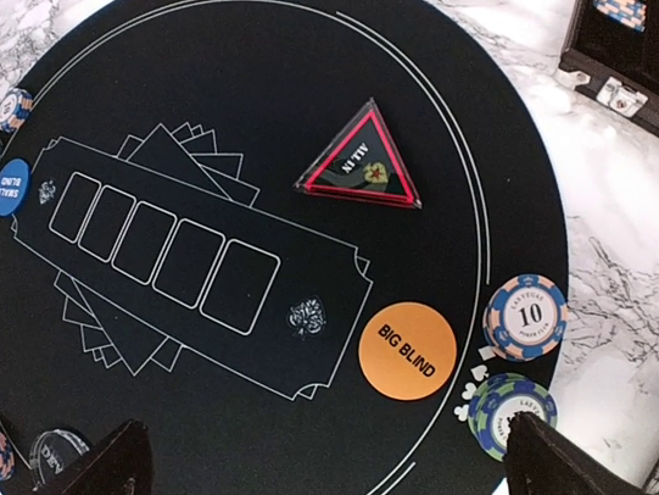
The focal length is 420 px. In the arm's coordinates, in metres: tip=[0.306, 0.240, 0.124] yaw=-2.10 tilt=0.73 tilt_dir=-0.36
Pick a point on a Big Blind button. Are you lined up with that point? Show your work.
Big Blind button: pixel (408, 351)
Spot straight below the gripper: (362, 397)
Offset right in the image: about 0.024 m
Offset up in the image: about 0.022 m
Image right, in the arm's axes = (cos(yaw), sin(yaw)) = (cos(-2.10), sin(-2.10)) = (-0.505, -0.863)
Image up, in the arm's axes = (-sin(yaw), cos(yaw)) = (0.863, -0.505)
Move = offset right * image right + offset up * image up = 0.024 * (-0.505, -0.863) + 0.022 * (0.863, -0.505) = (0.007, -0.032) m
Goal = tip + move = (0.306, 0.240) + (0.007, -0.032) = (0.313, 0.208) m
Length of the move = sqrt(0.007^2 + (-0.032)^2) = 0.033 m
Lined up (within 0.02 m)? 0.033 >= 0.02, so no
